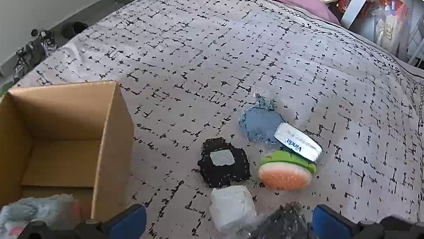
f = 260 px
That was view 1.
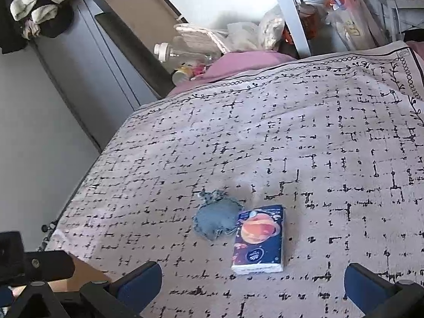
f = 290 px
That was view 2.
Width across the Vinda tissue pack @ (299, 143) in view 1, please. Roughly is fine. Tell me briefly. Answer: My estimate is 1 in.
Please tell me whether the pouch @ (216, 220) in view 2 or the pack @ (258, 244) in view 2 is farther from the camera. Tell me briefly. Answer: I think the pouch.
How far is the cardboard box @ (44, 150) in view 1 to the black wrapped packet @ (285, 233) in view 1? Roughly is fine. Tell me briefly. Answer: Estimated: 12 in.
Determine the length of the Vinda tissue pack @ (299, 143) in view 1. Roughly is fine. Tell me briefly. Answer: close to 2 in
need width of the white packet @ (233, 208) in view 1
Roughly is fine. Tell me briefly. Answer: Probably around 2 in.
